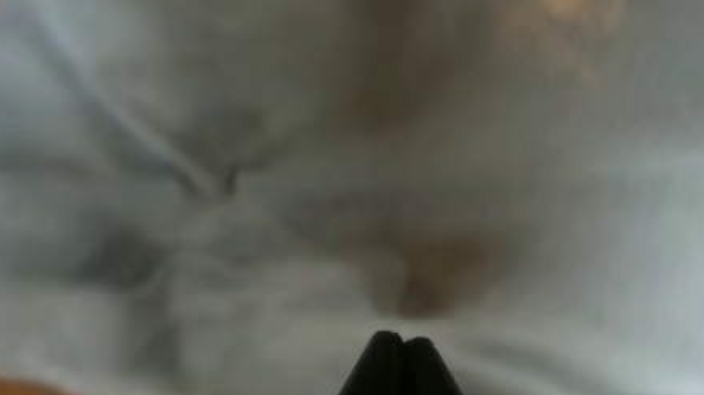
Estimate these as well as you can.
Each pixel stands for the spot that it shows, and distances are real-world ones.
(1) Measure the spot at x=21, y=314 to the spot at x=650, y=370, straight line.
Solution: 14.1 centimeters
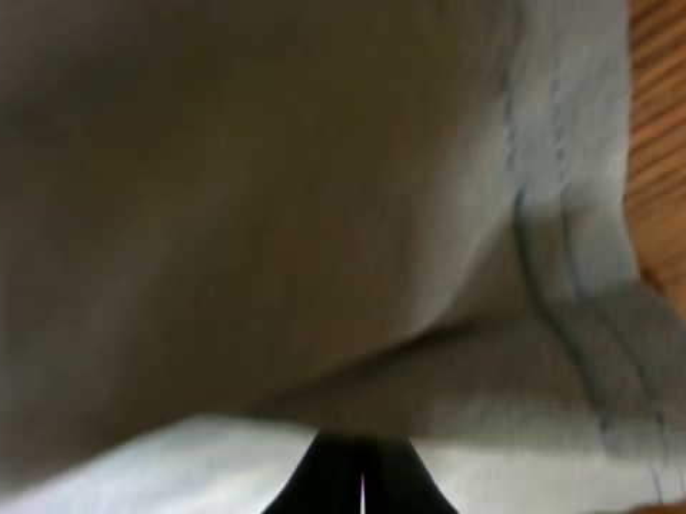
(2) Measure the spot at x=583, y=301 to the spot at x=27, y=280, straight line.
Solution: 9.0 centimeters
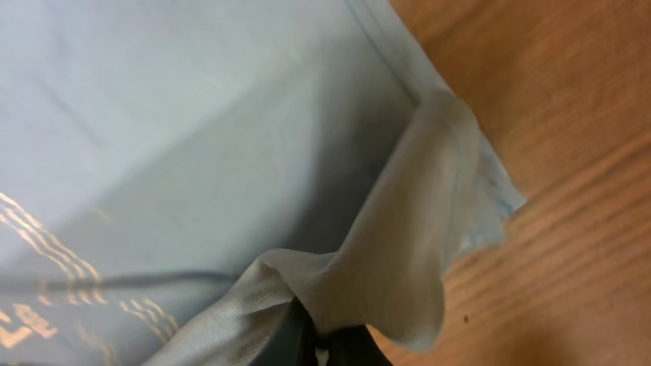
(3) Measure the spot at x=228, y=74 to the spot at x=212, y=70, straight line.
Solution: 0.8 centimeters
